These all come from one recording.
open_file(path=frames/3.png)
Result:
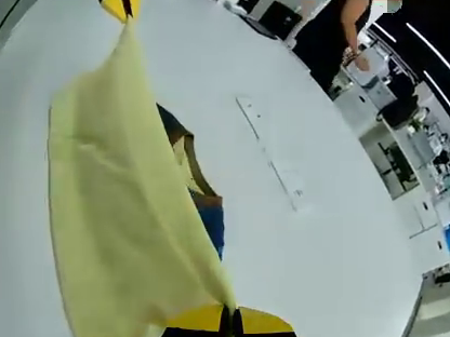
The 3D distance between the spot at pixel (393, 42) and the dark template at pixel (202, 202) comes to 659 centimetres.
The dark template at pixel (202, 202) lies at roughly 31 centimetres from the camera.
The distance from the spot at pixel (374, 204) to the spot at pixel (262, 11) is 282 centimetres.
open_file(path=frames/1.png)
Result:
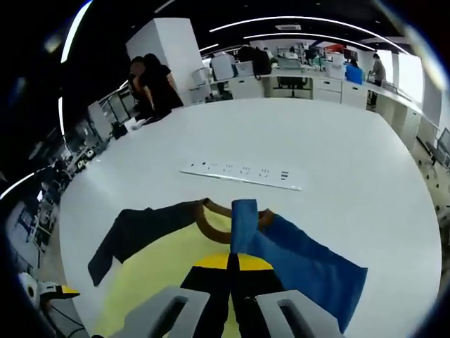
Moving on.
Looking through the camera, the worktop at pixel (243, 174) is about 33 centimetres away.
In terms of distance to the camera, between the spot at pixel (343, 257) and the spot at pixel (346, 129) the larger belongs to the spot at pixel (346, 129).
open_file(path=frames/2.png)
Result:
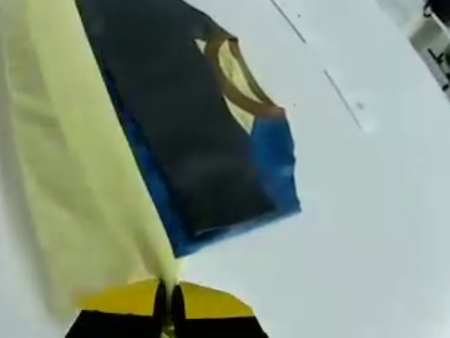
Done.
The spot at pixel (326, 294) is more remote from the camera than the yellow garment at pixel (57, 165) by 11 centimetres.
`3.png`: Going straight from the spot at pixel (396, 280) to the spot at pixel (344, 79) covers 264 centimetres.
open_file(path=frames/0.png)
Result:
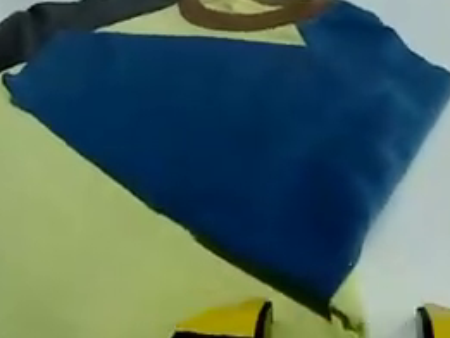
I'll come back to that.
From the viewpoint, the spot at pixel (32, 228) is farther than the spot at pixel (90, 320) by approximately 4 centimetres.
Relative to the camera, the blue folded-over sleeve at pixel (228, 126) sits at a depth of 19 centimetres.
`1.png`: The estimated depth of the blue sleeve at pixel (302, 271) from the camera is 15 centimetres.
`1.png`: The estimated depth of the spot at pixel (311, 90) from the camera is 158 centimetres.
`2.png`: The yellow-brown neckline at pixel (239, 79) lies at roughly 36 centimetres from the camera.
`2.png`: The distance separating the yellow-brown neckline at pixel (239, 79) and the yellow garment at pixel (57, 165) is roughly 24 centimetres.
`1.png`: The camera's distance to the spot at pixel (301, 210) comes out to 23 centimetres.
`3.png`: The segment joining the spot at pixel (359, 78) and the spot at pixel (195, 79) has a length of 221 centimetres.
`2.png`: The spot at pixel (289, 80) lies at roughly 42 centimetres from the camera.
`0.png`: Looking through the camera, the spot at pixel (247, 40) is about 24 centimetres away.
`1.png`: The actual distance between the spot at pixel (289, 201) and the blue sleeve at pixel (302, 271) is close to 13 centimetres.
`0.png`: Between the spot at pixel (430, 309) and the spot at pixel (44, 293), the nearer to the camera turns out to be the spot at pixel (430, 309).
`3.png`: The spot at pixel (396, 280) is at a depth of 47 centimetres.
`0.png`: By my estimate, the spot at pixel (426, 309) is 9 centimetres from the camera.
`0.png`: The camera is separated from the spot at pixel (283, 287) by 14 centimetres.
